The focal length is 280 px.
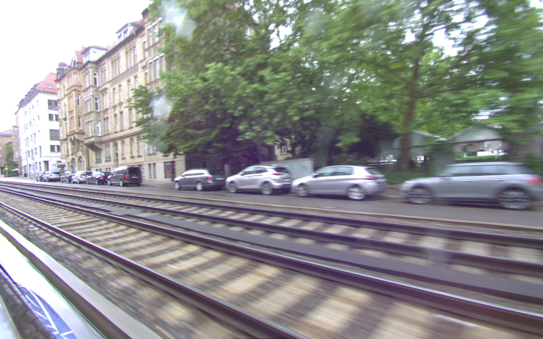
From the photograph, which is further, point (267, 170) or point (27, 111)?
point (27, 111)

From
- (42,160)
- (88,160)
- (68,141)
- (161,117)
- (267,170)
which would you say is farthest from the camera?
(42,160)

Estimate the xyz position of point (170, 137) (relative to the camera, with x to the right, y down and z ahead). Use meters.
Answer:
(-7.06, -2.18, 20.54)

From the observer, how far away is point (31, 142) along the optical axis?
72709 millimetres

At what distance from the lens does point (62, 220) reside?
8.49 m

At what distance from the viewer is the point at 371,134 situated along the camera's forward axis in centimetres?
1821

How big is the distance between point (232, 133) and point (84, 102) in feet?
116

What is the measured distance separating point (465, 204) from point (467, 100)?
4.28 meters

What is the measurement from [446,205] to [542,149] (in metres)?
7.11

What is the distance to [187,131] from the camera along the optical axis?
1981 cm

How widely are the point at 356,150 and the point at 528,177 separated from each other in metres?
10.7

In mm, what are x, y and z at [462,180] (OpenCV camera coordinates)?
(6360, 374, 9178)

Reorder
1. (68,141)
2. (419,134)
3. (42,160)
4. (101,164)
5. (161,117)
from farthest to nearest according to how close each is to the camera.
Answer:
(42,160) → (68,141) → (101,164) → (161,117) → (419,134)

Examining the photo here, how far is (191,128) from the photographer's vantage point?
68.5 feet

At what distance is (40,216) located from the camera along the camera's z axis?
30.8 feet

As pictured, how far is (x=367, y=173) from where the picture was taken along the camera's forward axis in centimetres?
1133

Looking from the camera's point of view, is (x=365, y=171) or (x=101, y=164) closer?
(x=365, y=171)

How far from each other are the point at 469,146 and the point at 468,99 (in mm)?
9304

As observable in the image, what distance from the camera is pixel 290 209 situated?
868cm

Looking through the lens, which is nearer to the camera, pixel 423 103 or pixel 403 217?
pixel 403 217

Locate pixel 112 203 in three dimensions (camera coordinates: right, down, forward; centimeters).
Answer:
(-656, 143, 1196)

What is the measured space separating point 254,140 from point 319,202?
26.7 feet

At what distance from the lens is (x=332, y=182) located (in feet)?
39.6
